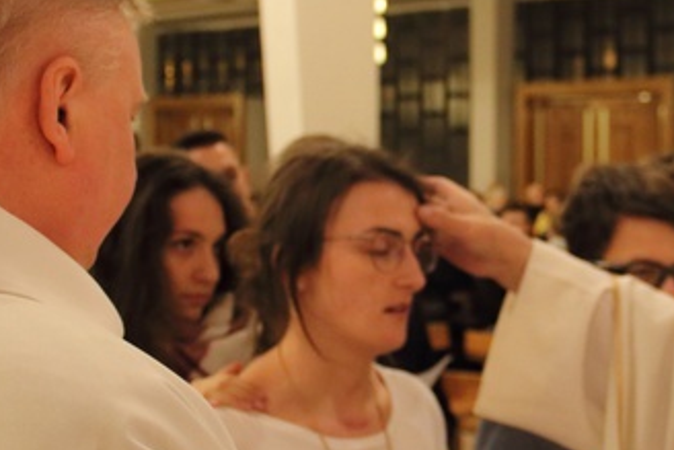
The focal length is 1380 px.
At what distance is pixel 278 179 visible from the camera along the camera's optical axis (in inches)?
96.6

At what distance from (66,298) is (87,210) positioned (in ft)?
0.30

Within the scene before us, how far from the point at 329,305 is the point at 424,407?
32 cm

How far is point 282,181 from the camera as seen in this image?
243cm

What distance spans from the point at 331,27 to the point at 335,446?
576 centimetres

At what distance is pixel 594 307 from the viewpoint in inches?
99.8

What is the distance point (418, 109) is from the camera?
17.0 metres

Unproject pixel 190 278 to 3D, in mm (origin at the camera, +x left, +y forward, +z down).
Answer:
(330, 3165, 122)

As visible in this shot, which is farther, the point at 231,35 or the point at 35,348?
the point at 231,35

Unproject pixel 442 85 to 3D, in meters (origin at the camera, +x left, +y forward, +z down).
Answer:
(-1.29, 16.79, -1.70)

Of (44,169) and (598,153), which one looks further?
(598,153)

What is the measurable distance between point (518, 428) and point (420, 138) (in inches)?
575

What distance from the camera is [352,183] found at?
2.39 metres

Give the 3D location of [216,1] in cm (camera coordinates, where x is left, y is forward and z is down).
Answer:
(151, 1781, -284)

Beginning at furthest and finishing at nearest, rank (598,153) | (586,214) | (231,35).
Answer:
(231,35)
(598,153)
(586,214)

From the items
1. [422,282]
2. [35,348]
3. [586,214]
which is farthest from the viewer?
[586,214]

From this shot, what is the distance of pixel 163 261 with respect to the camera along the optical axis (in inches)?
123

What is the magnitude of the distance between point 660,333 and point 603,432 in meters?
0.21

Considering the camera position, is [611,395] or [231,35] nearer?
[611,395]

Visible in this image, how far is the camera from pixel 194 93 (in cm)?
1996

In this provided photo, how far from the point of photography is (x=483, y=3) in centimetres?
1578

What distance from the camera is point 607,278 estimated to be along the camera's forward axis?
2576 millimetres

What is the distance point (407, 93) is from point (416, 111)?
26 centimetres
